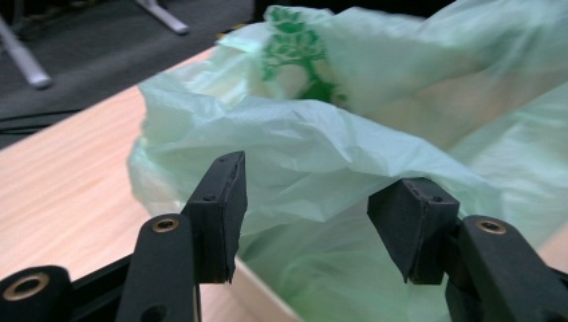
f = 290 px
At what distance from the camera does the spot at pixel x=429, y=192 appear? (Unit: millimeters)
78 millimeters, roughly.

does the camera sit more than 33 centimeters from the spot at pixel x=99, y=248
no

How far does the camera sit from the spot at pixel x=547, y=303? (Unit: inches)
The camera is 1.8 inches from the spot at pixel x=547, y=303.

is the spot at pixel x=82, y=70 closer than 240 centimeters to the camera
yes

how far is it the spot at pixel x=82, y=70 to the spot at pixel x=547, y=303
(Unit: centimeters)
About 177.6 centimeters, straight-line.

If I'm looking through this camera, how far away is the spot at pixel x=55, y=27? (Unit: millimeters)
1634 millimeters, roughly.

